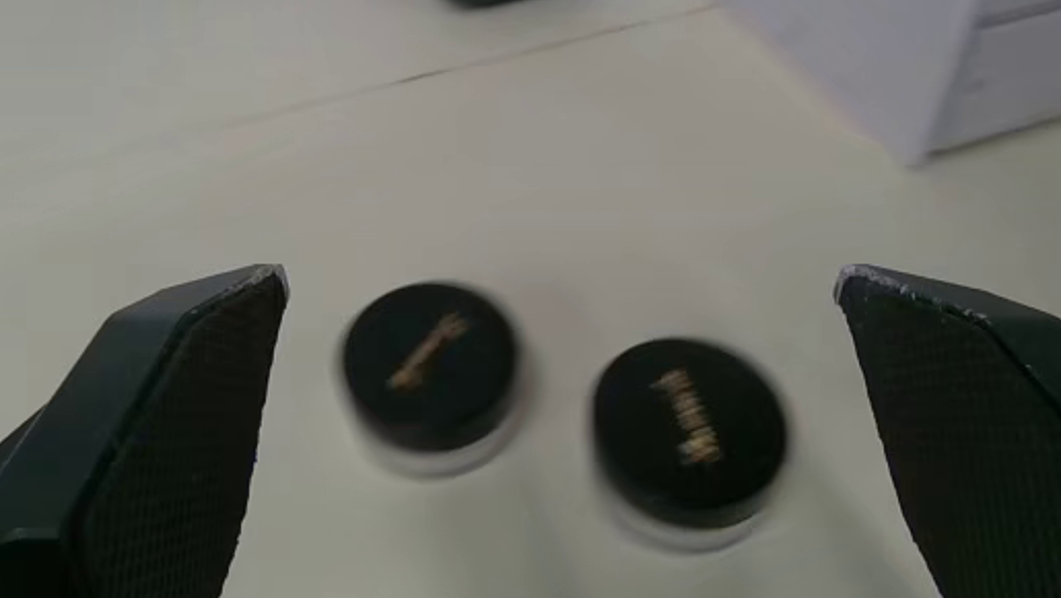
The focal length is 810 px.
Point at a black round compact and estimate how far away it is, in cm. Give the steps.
Location: (687, 415)
Endpoints: (690, 341), (690, 549)
Size in pixels = 549 − 341 = 208 px
Real size ≈ 5.4 cm
Distance from the camera = focal length × real size ÷ size in pixels = 810 × 5.4 ÷ 208 = 21.0 cm
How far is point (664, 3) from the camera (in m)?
0.414
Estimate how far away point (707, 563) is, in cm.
20.1
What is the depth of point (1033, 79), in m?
0.300
